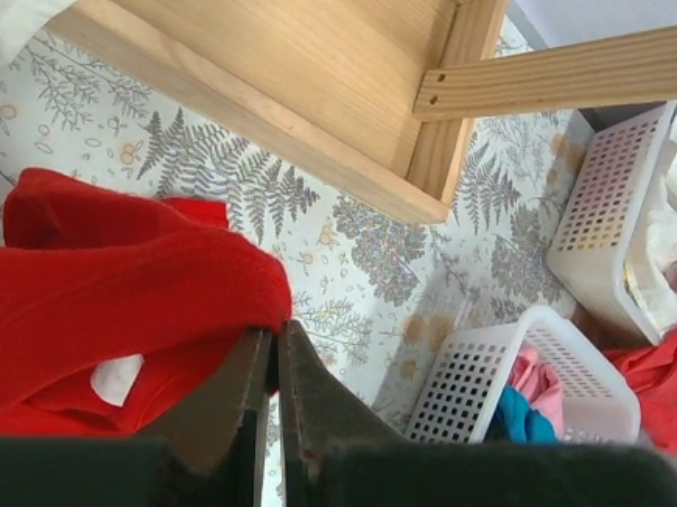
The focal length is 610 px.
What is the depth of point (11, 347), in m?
0.172
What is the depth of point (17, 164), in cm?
36.8
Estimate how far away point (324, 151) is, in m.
0.441
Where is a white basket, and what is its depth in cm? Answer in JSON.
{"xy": [587, 251], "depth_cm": 64.5}
